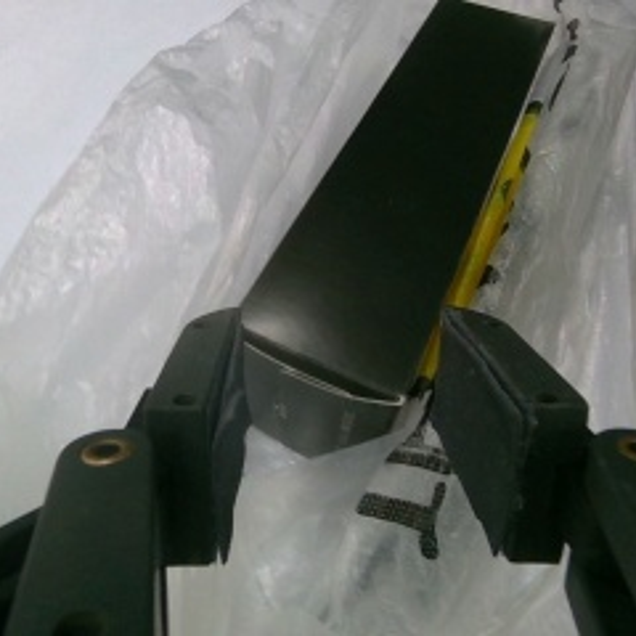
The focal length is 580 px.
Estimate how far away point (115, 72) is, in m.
0.300
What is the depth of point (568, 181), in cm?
18.9
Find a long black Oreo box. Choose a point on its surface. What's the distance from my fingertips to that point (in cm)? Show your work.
Where the fingertips would meet: at (335, 356), depth ≈ 11.4 cm
Long black Oreo box: at (343, 303), depth ≈ 15.2 cm
Ahead = object depth - fingertip depth = 15.2 - 11.4 = 3.8 cm
Right of the fingertips ≈ 0.5 cm
Down from the fingertips ≈ -1.1 cm
Straight-line distance = sqrt(ahead^2 + right^2 + down^2) = sqrt(3.8^2 + 0.5^2 + (-1.1)^2) = 4.0 cm
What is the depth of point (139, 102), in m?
0.182
